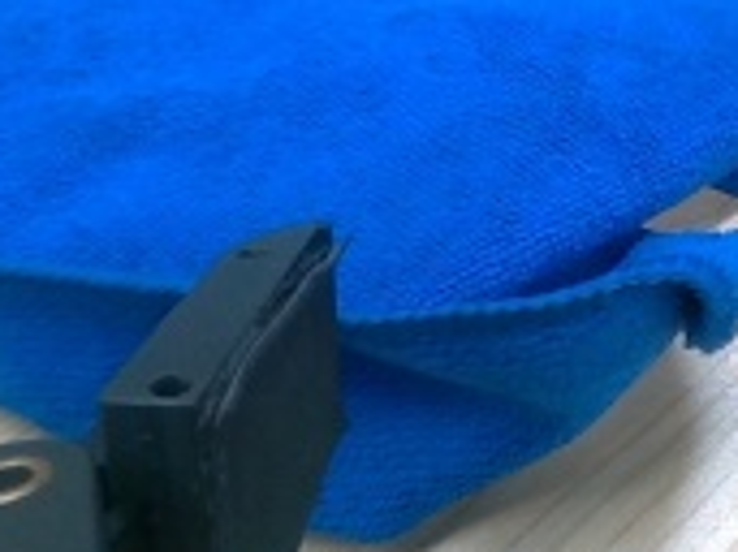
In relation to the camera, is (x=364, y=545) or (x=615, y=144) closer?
(x=364, y=545)

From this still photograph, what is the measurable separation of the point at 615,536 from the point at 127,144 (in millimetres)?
130

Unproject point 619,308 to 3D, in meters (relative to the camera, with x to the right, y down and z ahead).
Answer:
(0.037, 0.005, 0.135)

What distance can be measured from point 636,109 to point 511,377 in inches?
3.30

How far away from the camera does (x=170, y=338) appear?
0.083m

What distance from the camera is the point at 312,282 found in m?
0.094

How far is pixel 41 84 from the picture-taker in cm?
22.5

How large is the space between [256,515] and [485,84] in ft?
0.464

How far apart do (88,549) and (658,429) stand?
0.400ft

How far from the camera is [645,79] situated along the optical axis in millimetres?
198

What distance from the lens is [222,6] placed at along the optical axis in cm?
23.8

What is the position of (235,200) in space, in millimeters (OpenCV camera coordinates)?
(-26, -16, 198)

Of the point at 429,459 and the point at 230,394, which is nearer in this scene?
the point at 230,394

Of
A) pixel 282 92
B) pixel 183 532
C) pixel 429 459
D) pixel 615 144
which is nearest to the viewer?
pixel 183 532

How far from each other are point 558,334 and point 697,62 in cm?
9.9

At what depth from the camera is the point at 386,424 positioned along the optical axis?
0.152 metres

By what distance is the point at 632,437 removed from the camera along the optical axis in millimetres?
164

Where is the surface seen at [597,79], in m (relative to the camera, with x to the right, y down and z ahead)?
(0.050, -0.043, 0.199)

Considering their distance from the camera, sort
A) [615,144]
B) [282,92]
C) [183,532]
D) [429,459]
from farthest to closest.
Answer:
1. [282,92]
2. [615,144]
3. [429,459]
4. [183,532]

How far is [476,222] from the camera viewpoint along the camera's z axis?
18.4 cm

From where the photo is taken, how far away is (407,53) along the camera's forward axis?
0.214 metres

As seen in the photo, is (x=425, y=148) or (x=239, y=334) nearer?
(x=239, y=334)
